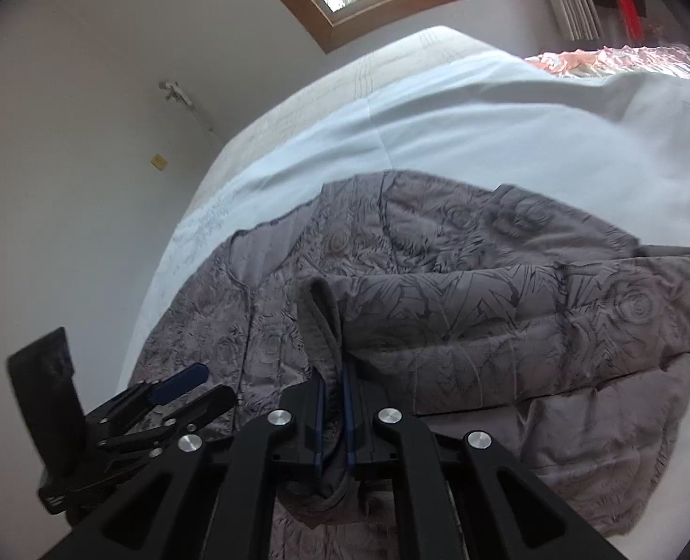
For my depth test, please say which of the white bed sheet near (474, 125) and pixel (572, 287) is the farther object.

white bed sheet near (474, 125)

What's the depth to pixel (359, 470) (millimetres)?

64

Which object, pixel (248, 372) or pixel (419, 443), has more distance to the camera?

pixel (248, 372)

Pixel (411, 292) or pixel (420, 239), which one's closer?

pixel (411, 292)

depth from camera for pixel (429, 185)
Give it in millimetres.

242

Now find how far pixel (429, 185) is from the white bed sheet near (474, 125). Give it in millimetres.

112

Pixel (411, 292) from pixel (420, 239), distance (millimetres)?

90

